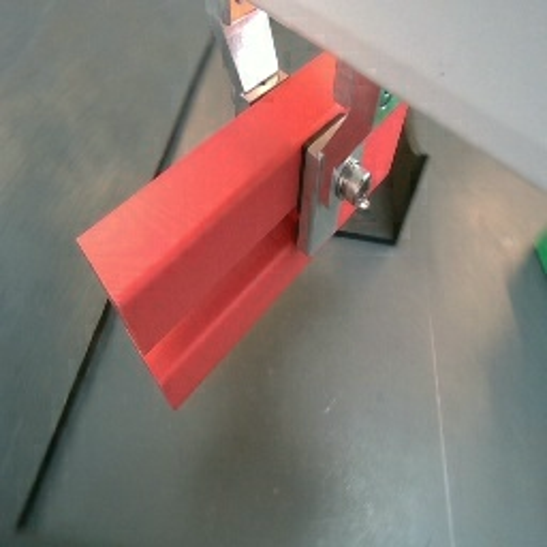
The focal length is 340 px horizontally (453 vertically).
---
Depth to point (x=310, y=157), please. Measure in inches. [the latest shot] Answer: 4.7
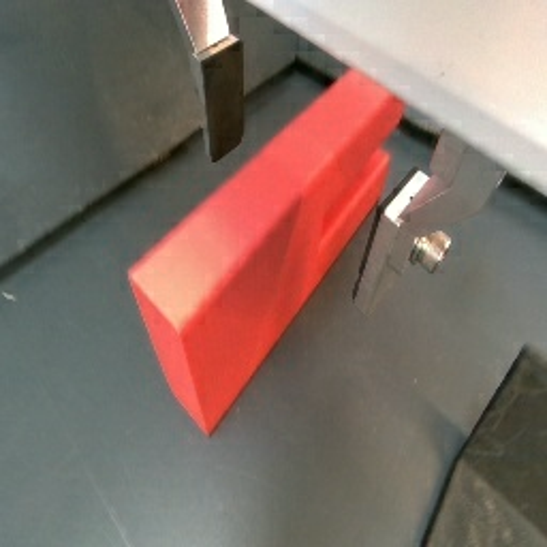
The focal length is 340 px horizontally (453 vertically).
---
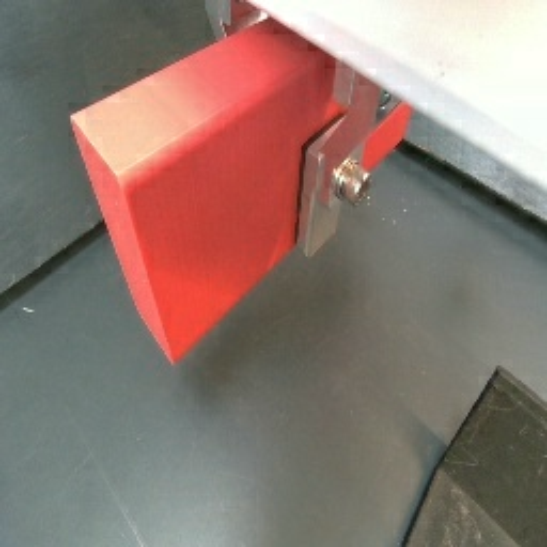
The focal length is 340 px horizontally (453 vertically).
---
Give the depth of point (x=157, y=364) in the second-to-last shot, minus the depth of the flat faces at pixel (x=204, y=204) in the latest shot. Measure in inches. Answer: 2.2
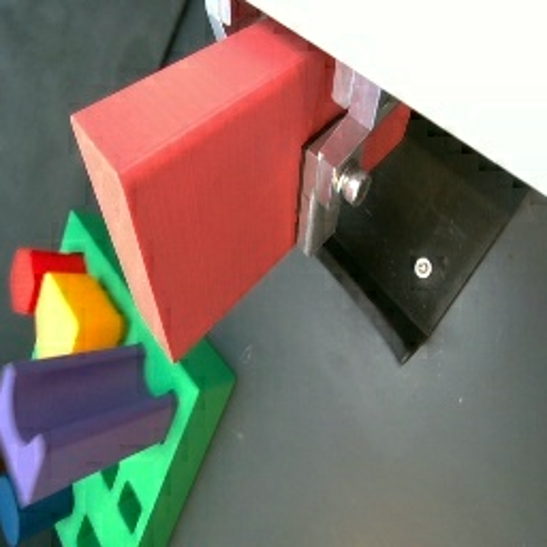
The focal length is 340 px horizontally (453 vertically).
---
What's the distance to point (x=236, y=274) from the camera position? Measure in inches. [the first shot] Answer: 5.7
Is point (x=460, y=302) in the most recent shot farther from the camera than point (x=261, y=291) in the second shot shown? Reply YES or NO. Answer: YES
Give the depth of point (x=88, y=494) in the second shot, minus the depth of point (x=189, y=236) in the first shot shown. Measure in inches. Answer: 1.1
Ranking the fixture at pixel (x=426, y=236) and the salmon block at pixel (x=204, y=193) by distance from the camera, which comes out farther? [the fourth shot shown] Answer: fixture
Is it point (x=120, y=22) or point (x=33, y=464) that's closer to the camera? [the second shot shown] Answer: point (x=33, y=464)
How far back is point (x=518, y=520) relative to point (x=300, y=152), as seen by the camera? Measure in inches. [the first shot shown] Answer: 3.1
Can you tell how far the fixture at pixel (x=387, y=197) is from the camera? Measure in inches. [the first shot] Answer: 12.0
